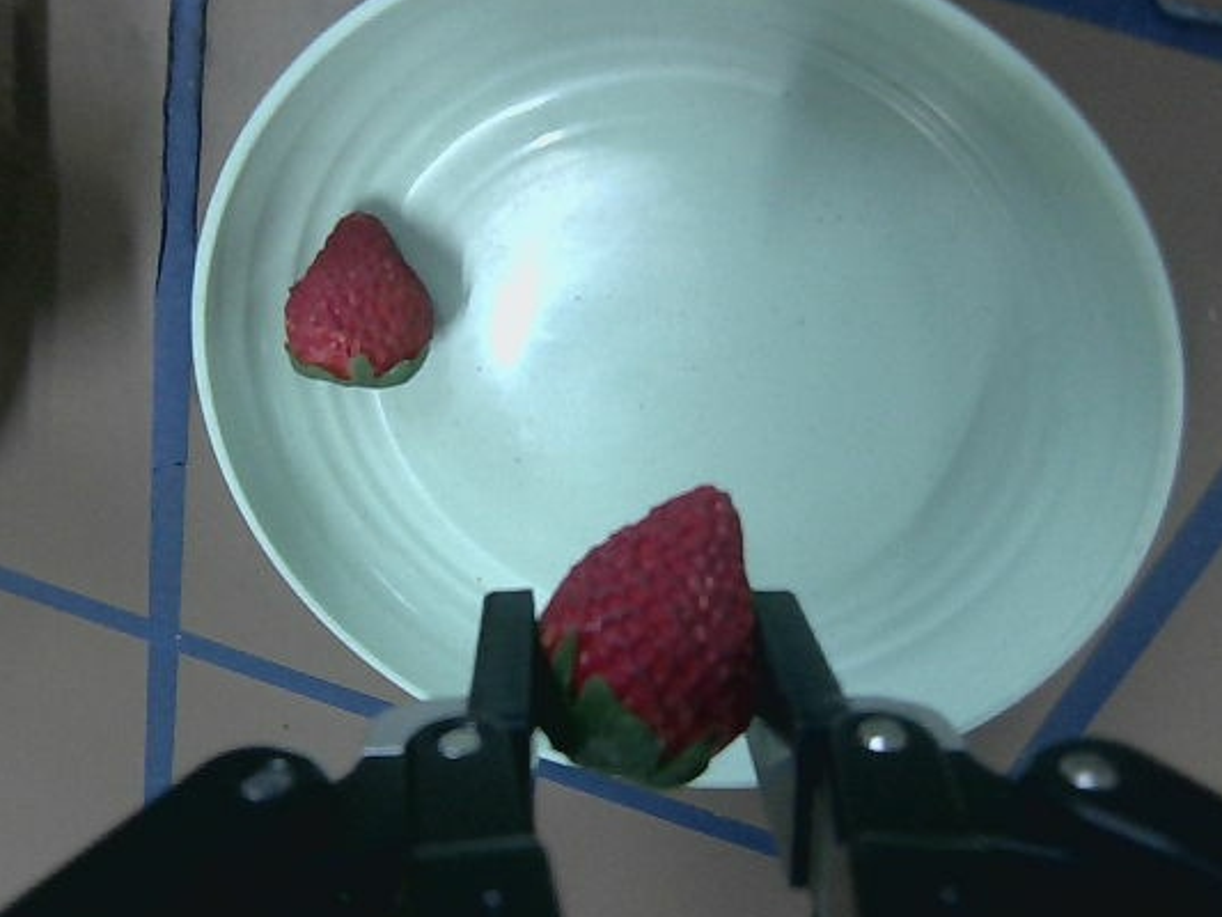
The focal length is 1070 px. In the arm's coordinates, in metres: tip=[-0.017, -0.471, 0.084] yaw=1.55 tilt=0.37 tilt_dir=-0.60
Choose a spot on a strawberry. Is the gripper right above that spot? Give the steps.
Strawberry: pixel (647, 629)
Going straight down, the gripper lands at: (704, 387)
Offset right in the image ≈ 0.004 m
Offset up in the image ≈ 0.023 m (as if seen from straight overhead; perspective puts the point's pixel below the landing spot)
Image right, in the arm's axes = (cos(yaw), sin(yaw)) = (cos(1.55), sin(1.55)) = (0.021, 1.000)
Image up, in the arm's axes = (-sin(yaw), cos(yaw)) = (-1.000, 0.021)
Move = offset right × image right + offset up × image up = 0.004 × (0.021, 1.000) + 0.023 × (-1.000, 0.021) = (-0.023, 0.004) m
New position = tip + move = (-0.017, -0.471) + (-0.023, 0.004) = (-0.040, -0.467) m
Length of the move = √((-0.023)² + 0.004²) = 0.023 m
Lined up (within 0.02 m)? 0.023 ≥ 0.02, so no
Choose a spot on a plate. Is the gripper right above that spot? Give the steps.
Plate: pixel (755, 228)
Going straight down, the gripper lands at: (704, 387)
Offset right in the image ≈ 0.008 m
Offset up in the image ≈ 0.037 m
Image right, in the arm's axes = (cos(yaw), sin(yaw)) = (cos(1.55), sin(1.55)) = (0.021, 1.000)
Image up, in the arm's axes = (-sin(yaw), cos(yaw)) = (-1.000, 0.021)
Move = offset right × image right + offset up × image up = 0.008 × (0.021, 1.000) + 0.037 × (-1.000, 0.021) = (-0.037, 0.009) m
New position = tip + move = (-0.017, -0.471) + (-0.037, 0.009) = (-0.054, -0.462) m
Length of the move = √((-0.037)² + 0.009²) = 0.038 m
Lined up (within 0.02 m)? 0.038 ≥ 0.02, so no
